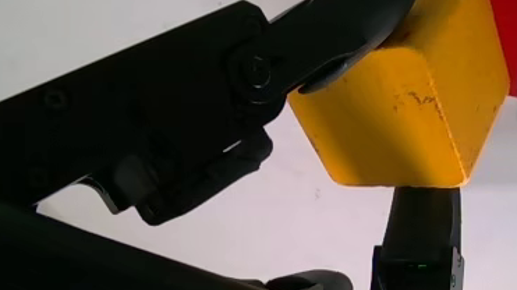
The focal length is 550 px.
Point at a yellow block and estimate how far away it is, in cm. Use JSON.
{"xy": [406, 120], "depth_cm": 14.0}
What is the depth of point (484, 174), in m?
0.288
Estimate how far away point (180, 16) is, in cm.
30.6
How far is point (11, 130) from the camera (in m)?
0.071
